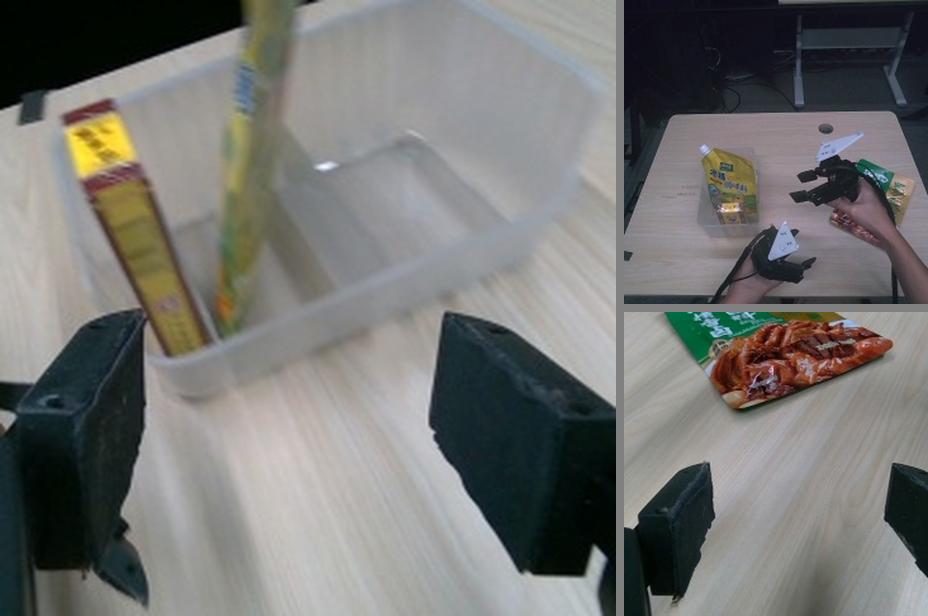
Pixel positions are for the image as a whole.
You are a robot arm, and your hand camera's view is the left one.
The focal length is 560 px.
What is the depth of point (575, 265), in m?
0.29
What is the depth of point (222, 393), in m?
0.29
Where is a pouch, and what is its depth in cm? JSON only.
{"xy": [253, 165], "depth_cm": 19.2}
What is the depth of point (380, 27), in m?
0.32
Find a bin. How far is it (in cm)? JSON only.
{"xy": [475, 242], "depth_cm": 25.3}
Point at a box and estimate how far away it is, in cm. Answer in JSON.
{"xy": [135, 232], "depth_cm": 21.7}
